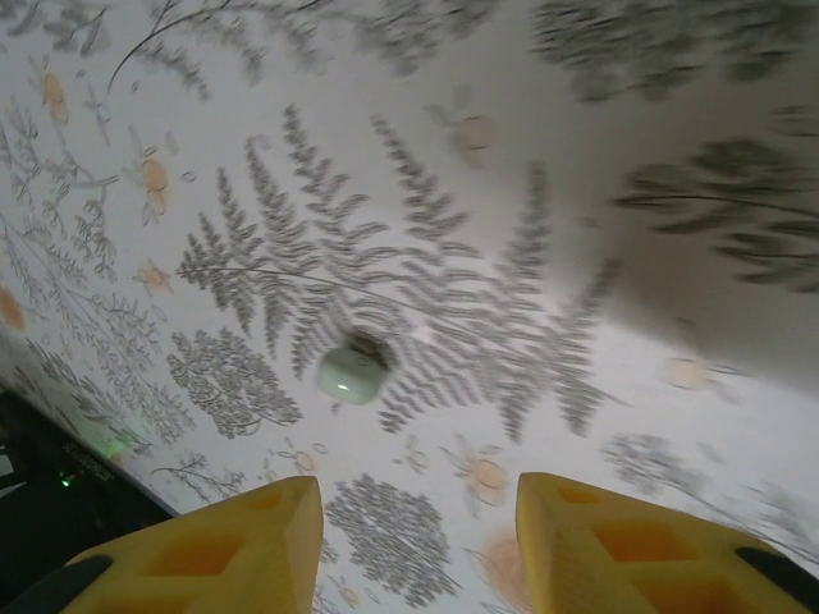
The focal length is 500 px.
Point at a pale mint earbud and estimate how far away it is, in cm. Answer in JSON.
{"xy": [351, 376], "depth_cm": 15.2}
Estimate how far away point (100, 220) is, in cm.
20.8
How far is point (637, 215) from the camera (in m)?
0.106
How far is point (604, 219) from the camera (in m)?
0.110
